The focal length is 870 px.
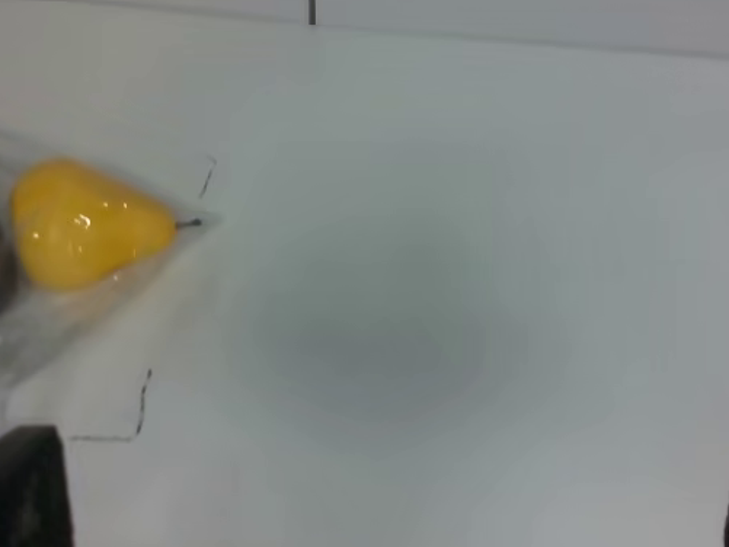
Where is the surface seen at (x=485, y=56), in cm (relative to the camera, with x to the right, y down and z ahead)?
(9.3, -16.7, 67.4)

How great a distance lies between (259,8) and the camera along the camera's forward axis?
691mm

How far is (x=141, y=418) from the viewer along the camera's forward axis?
18.69 inches

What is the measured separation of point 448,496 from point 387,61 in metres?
0.355

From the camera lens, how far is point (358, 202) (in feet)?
1.888

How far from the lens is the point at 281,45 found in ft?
2.237

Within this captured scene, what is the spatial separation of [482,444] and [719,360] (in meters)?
0.148

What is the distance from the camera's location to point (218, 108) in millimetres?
634

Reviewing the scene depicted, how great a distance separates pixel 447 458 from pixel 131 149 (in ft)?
1.020

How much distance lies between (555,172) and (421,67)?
0.143 metres

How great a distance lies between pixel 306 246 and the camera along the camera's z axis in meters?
0.552

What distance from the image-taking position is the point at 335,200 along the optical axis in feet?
1.894

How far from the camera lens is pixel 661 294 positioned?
20.82 inches

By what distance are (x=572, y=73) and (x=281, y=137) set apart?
227 mm

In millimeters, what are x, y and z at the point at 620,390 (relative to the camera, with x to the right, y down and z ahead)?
(141, 65, 486)

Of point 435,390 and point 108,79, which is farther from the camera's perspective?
point 108,79

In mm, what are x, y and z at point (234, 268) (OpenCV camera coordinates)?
(-80, -3, 540)

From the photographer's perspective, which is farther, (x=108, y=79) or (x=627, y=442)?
(x=108, y=79)

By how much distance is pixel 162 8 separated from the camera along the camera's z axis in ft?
2.309

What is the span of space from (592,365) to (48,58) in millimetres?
459

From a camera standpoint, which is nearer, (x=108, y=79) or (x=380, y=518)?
(x=380, y=518)
